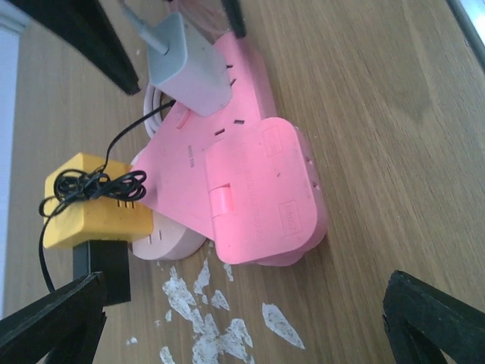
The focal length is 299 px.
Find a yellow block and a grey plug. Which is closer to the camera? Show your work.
Yellow block: at (90, 216), depth ~ 20.1 cm
Grey plug: at (189, 68), depth ~ 15.1 cm
Depths: 15.1 < 20.1
Closer to the camera: grey plug
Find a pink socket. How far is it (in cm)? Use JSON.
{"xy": [258, 189], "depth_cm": 14.0}
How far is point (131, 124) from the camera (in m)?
0.321
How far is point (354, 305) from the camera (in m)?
0.171
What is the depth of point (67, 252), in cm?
39.4
